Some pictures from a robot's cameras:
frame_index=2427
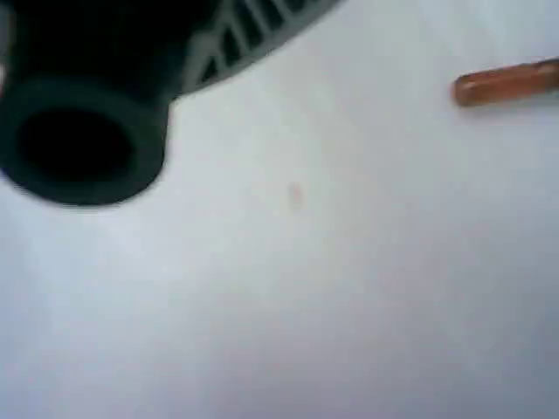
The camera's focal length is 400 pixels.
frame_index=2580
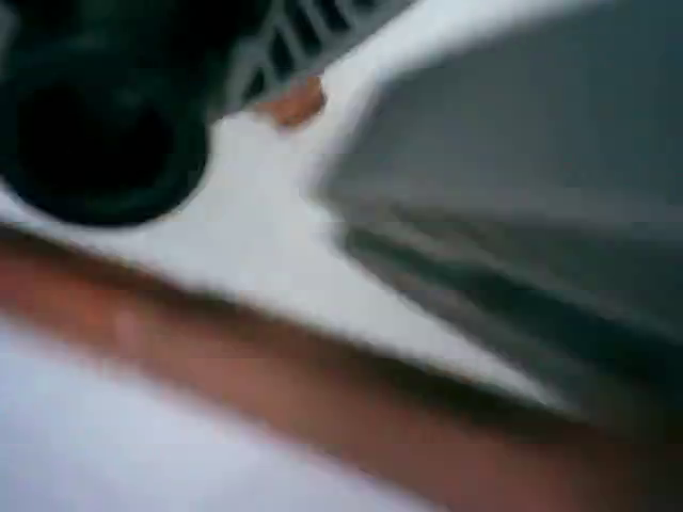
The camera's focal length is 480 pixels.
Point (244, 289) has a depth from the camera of 31 cm.
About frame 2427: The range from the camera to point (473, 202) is 21 cm.
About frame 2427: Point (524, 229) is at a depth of 21 cm.
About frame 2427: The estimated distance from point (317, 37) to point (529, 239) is 15 cm.
